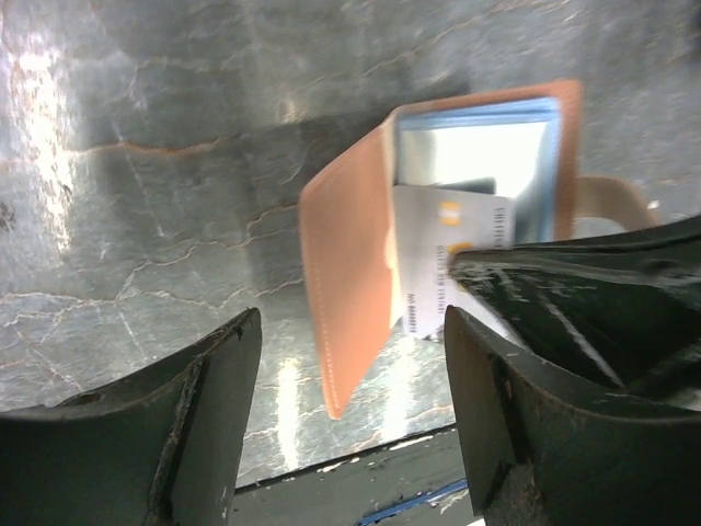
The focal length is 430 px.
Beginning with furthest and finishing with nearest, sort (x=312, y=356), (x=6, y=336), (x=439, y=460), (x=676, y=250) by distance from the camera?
(x=439, y=460) → (x=312, y=356) → (x=6, y=336) → (x=676, y=250)

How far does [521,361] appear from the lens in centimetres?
9.7

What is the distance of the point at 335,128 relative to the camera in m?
0.176

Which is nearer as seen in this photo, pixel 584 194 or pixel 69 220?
pixel 69 220

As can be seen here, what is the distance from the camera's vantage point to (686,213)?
311mm

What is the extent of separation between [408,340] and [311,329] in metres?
0.061

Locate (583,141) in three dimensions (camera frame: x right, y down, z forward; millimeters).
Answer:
(127, -68, 238)

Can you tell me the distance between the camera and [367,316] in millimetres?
184

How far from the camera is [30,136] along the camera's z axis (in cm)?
13.5

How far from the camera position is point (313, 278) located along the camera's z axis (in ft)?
0.444

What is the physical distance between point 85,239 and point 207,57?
0.078m

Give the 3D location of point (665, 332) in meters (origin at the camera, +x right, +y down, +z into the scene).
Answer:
(0.099, 0.022, 0.136)

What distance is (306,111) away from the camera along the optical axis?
0.168m

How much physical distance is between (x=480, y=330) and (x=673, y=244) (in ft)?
0.242

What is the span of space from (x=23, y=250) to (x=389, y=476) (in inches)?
9.57

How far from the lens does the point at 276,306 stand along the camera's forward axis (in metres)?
0.198

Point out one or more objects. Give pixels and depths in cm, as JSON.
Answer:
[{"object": "card holder", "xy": [351, 285], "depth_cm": 16.2}, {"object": "white credit card", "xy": [439, 258], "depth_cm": 19.8}]

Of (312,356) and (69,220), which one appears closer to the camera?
(69,220)
